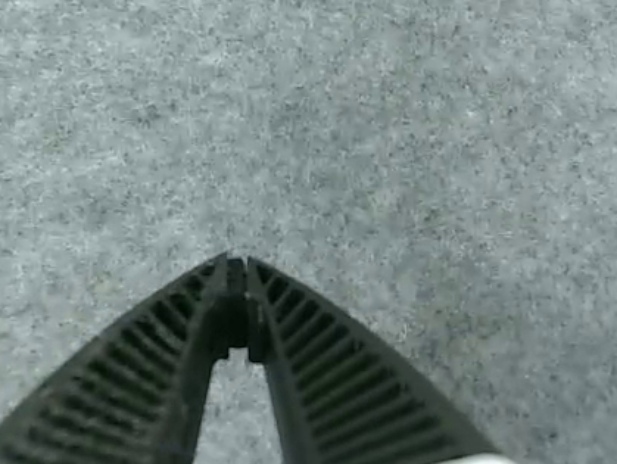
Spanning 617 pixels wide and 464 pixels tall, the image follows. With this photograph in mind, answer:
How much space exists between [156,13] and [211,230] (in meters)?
0.07

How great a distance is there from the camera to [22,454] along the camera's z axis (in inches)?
3.32

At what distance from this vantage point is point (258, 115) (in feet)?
0.63

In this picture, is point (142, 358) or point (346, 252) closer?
point (142, 358)

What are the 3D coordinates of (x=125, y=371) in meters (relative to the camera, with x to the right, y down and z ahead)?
(-0.026, 0.020, 0.097)

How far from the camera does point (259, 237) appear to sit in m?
0.18

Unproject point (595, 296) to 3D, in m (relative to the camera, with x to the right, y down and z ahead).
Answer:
(0.078, 0.017, 0.187)

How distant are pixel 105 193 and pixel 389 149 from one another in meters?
0.08

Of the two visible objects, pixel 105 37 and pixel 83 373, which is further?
pixel 105 37

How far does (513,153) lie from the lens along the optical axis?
194 millimetres

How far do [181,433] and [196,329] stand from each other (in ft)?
0.06

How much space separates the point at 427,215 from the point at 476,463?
4.38 inches

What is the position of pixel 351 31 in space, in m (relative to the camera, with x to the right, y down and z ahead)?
(0.013, -0.060, 0.199)

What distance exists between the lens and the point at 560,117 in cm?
19.7

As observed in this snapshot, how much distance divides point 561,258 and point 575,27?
0.07 meters

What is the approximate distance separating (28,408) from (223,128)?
113 mm

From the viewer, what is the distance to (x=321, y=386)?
0.326 feet

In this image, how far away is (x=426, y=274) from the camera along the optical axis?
0.18 metres

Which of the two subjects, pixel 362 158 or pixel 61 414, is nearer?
pixel 61 414

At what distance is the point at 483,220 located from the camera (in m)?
0.19

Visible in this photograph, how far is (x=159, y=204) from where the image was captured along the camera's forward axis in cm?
18.5
